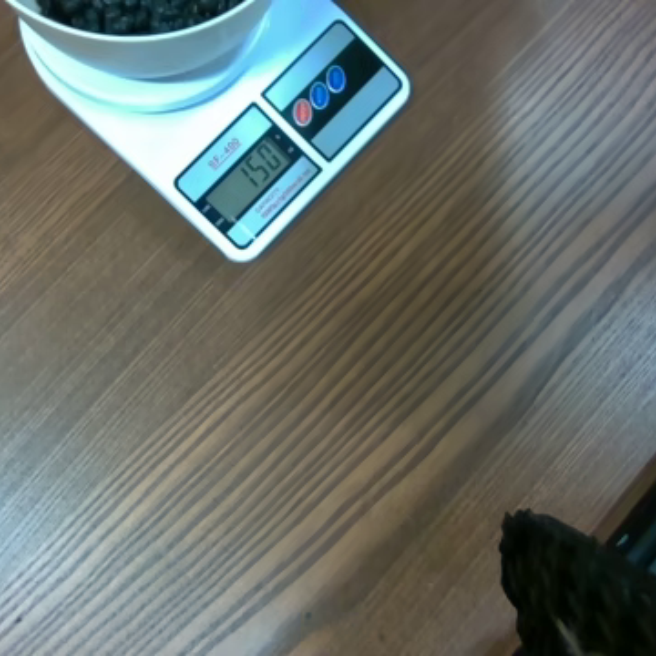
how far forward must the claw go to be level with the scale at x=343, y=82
Close to 29.8 centimeters.
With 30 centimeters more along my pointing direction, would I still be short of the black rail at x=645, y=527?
No.
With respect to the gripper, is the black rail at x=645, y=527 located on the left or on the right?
Right, that's it.
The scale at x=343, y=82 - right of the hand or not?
Yes.
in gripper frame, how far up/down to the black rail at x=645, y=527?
Move 18.0 centimeters down.
